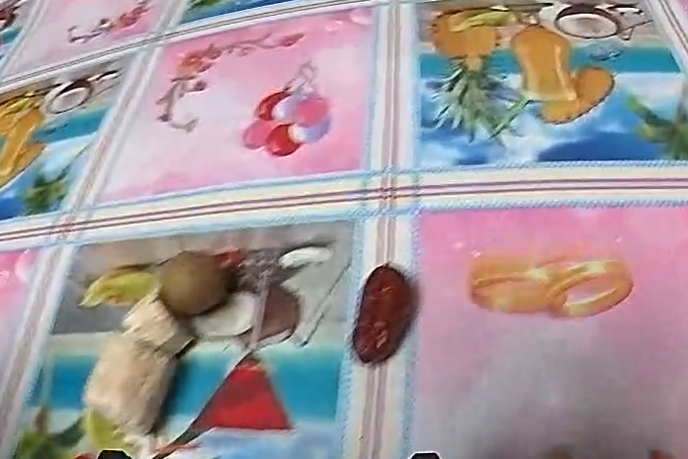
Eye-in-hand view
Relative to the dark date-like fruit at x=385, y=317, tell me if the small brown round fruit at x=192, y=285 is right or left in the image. left
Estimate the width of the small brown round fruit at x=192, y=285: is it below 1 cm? No
